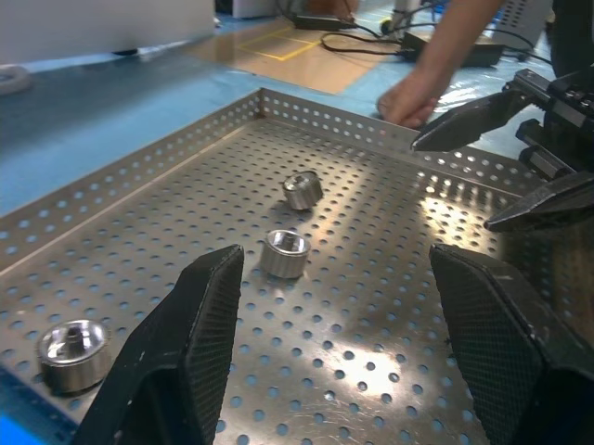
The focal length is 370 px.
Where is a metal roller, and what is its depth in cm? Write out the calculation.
Position in the image: (285, 250)
Edge pixels: (264, 248), (307, 260)
Size in pixels = sqrt((307 - 264)^2 + (260 - 248)^2) = 45 px
Actual size ≈ 3.1 cm
Distance = focal length * actual size / size in pixels = 370 * 3.1 / 45 = 25.5 cm
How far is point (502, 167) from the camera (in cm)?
37.4
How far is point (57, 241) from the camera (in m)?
0.283
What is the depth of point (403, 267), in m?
0.286
